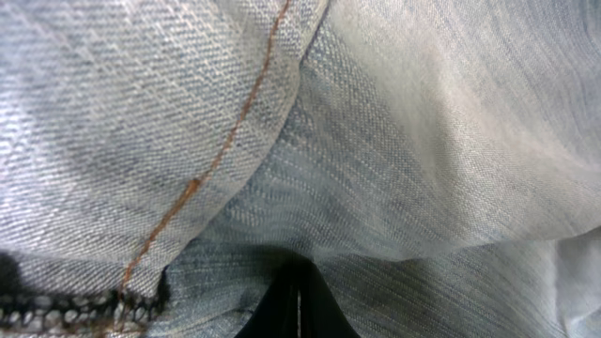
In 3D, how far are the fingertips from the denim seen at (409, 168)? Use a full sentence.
From the end effector fingertips to the denim seen at (409, 168) it is 5.1 cm.
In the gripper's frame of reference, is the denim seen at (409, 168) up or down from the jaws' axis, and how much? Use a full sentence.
The up/down offset of the denim seen at (409, 168) from the tool axis, in gripper coordinates, is 2.7 cm up.
